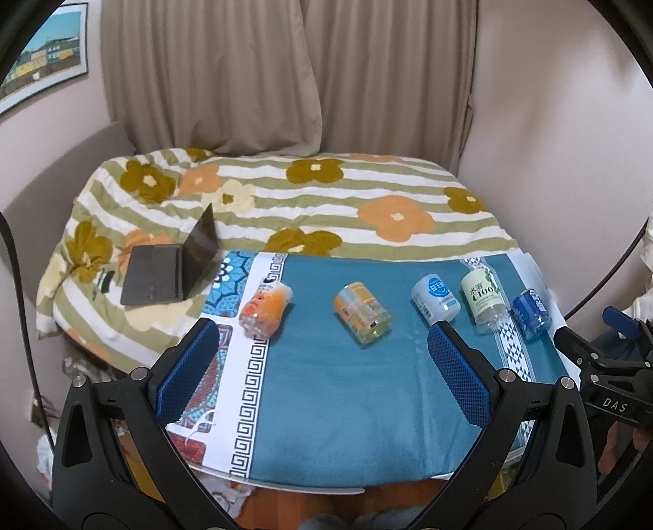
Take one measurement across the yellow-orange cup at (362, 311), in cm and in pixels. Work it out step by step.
Physical size ≈ 5.7 cm
Edges: (345, 324), (377, 301)
Apparent size = √((377 - 345)² + (324 - 301)²) = 39 px
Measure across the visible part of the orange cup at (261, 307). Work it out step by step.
Physical size ≈ 5.4 cm
Edges: (249, 300), (281, 320)
Apparent size = √((281 - 249)² + (320 - 300)²) = 38 px
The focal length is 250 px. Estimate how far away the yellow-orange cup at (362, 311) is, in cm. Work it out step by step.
Depth = focal length · physical size / apparent size = 250 · 5.7 / 39 = 36.5 cm
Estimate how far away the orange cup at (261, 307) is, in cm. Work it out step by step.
Depth = focal length · physical size / apparent size = 250 · 5.4 / 38 = 35.5 cm
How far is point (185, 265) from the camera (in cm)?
73.6
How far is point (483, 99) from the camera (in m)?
0.985
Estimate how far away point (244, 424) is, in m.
0.262
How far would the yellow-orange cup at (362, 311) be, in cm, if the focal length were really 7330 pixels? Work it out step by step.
Depth = focal length · physical size / apparent size = 7330 · 5.7 / 39 = 1071.3 cm
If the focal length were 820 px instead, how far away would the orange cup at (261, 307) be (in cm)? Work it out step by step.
Depth = focal length · physical size / apparent size = 820 · 5.4 / 38 = 116.5 cm
